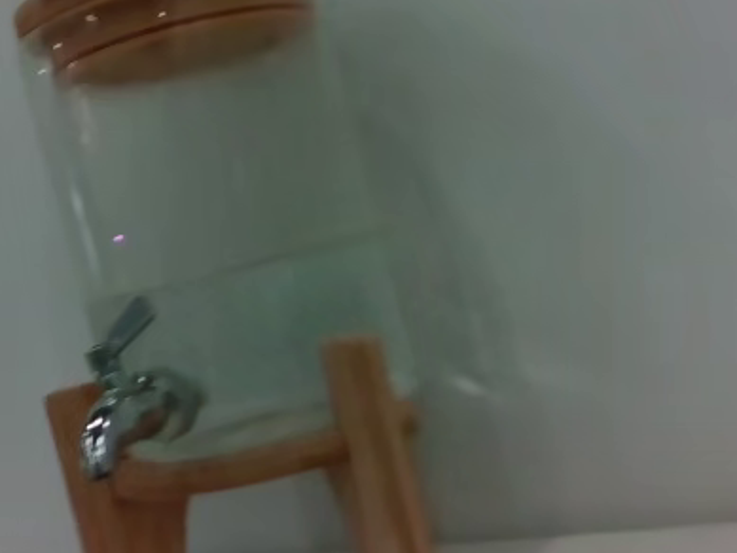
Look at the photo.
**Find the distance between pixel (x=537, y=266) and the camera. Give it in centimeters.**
About 60.6 centimeters.

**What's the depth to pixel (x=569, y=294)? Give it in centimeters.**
About 60.1 centimeters.

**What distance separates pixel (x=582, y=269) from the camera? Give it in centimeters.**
About 59.5 centimeters.

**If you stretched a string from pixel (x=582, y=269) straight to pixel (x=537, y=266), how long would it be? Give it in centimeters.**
About 2.4 centimeters.

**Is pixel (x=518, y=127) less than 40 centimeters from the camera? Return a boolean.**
False

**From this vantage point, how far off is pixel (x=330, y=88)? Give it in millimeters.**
About 538 millimeters.

